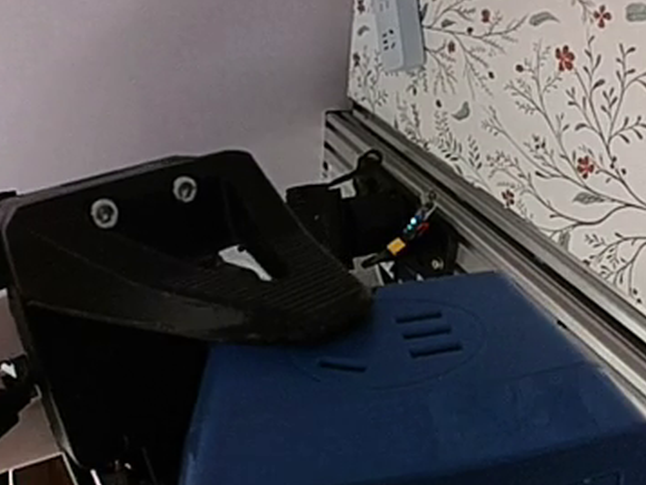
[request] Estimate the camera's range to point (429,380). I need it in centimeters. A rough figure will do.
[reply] 8 centimeters
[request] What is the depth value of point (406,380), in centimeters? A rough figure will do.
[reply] 8 centimeters
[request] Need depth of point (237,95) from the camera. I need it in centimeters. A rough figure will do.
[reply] 75 centimeters
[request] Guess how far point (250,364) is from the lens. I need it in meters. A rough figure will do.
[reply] 0.09 meters
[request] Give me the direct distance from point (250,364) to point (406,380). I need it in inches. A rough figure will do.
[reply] 1 inch
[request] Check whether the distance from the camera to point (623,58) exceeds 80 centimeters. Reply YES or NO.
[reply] NO
